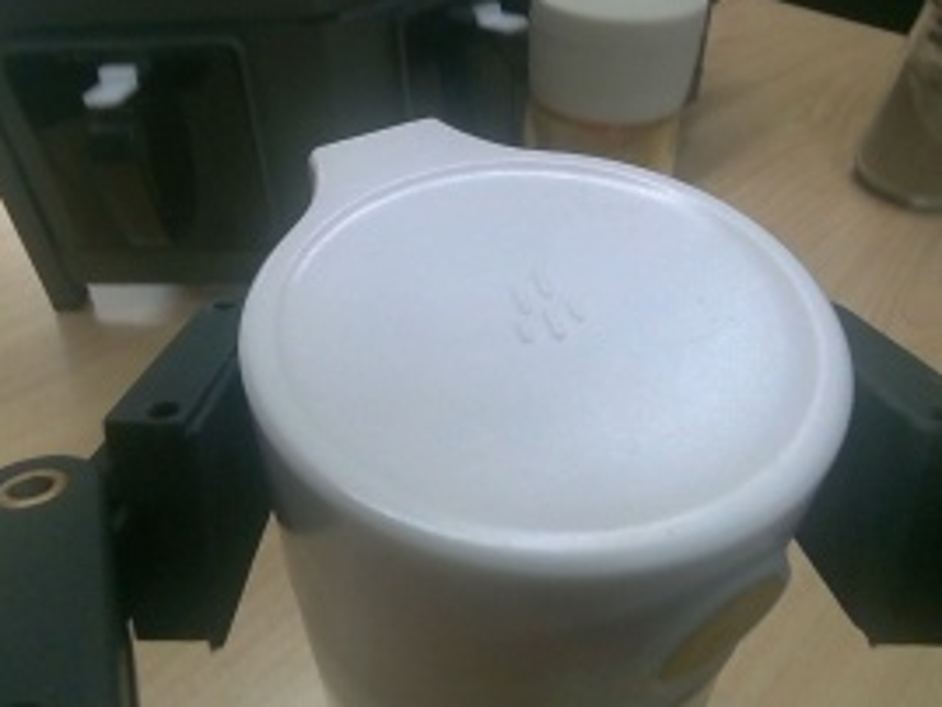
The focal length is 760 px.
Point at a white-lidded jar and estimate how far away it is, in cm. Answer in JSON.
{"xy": [548, 369], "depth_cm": 7.1}
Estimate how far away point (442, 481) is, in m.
0.062
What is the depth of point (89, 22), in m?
0.234
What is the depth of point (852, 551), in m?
0.078
